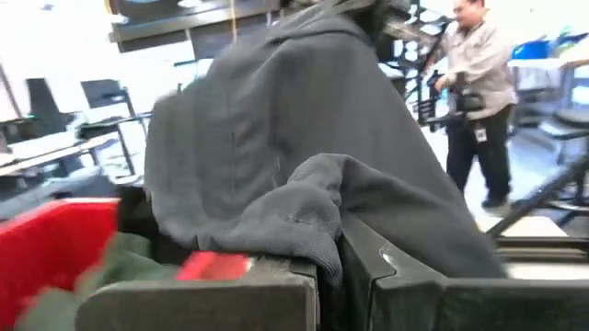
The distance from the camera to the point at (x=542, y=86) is 307.2 centimetres.
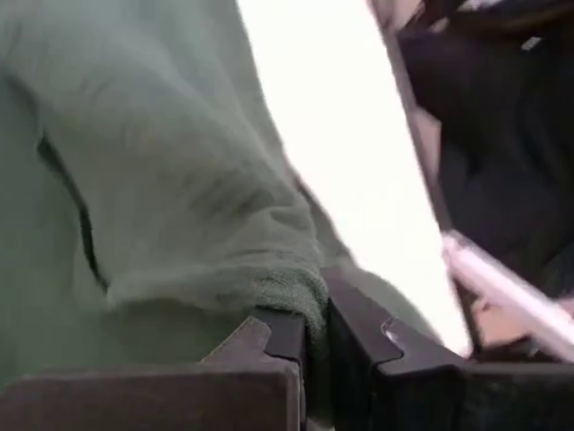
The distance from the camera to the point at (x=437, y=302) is 32.6 centimetres.
